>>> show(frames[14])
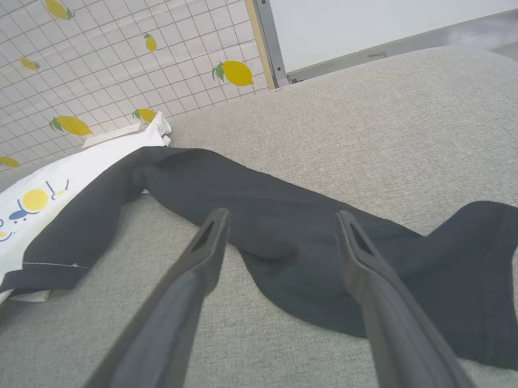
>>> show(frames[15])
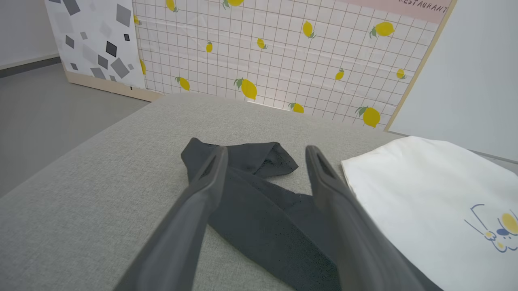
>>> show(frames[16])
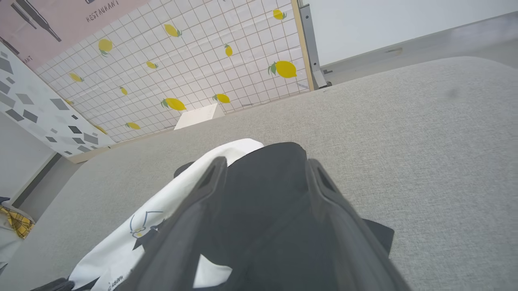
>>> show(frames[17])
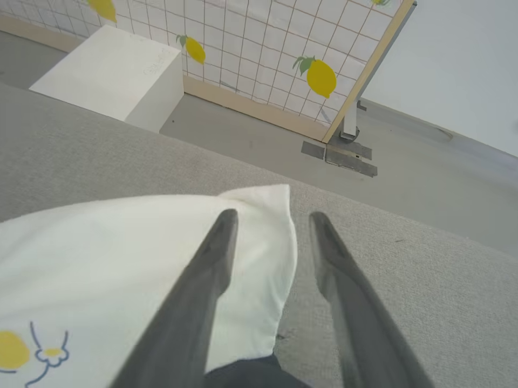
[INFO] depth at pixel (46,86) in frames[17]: 555mm
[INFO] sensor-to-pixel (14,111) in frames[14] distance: 854mm
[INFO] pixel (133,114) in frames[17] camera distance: 580mm
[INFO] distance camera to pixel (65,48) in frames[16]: 819mm
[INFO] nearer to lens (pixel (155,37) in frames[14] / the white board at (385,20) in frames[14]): Pixel (155,37) in frames[14]
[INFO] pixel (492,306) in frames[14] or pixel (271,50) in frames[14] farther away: Pixel (271,50) in frames[14]
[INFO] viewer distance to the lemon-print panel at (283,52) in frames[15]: 823mm
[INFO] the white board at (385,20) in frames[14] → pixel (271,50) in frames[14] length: 416mm
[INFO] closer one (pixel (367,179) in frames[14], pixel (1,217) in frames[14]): Pixel (367,179) in frames[14]
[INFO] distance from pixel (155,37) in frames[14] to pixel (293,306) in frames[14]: 817mm
